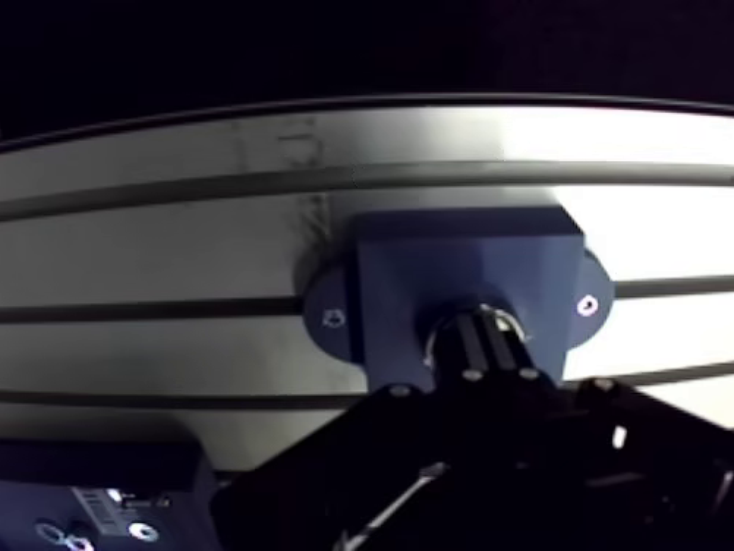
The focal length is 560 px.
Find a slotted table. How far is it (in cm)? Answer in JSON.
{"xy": [724, 220], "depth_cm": 19.8}
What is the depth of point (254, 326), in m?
0.220
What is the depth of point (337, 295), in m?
0.203
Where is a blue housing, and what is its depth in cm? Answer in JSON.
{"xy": [402, 264], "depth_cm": 17.9}
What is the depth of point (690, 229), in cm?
20.0
